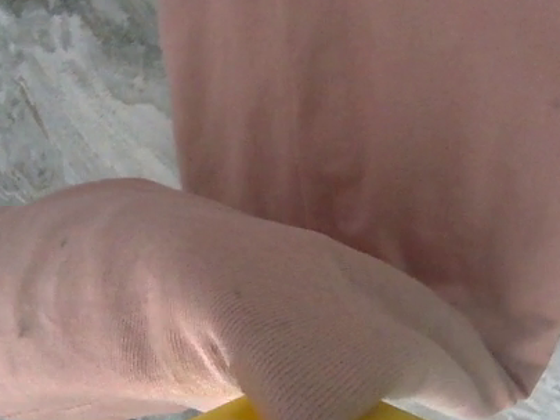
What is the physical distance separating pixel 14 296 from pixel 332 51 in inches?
6.14

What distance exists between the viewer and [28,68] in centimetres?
39.0

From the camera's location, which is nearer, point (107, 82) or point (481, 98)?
point (481, 98)

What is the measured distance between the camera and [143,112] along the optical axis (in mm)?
322

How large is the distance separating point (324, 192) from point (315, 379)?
18.0cm

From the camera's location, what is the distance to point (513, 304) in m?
0.203

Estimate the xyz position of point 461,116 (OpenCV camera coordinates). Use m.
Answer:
(0.067, -0.035, 0.199)

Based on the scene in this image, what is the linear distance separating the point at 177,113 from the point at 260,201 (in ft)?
0.227

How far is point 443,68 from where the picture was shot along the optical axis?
7.78 inches

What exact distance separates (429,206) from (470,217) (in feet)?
0.058

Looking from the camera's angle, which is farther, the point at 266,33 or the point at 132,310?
the point at 266,33

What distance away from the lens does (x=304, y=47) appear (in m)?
0.231

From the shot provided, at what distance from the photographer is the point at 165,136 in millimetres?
316

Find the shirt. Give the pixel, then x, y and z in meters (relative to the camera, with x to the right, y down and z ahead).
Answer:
(429, 82), at (0.057, -0.049, 0.203)

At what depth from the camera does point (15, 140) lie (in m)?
0.440

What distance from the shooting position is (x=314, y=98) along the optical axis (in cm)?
23.9

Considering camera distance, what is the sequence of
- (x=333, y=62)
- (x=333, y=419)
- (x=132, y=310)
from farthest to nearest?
1. (x=333, y=62)
2. (x=132, y=310)
3. (x=333, y=419)

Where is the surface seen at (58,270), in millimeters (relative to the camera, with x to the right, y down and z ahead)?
(-47, 13, 116)
